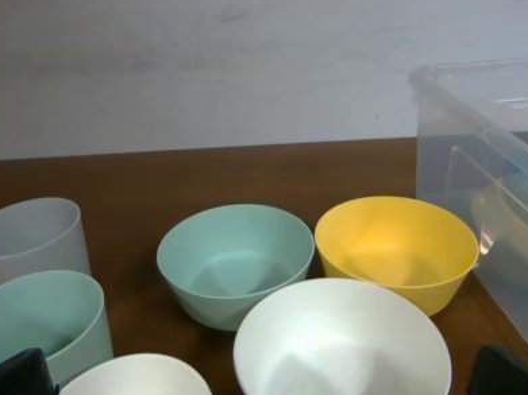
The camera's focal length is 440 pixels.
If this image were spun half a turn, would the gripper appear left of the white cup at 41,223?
yes
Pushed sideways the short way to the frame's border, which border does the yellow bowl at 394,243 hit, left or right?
right
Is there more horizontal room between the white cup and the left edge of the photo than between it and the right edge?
no
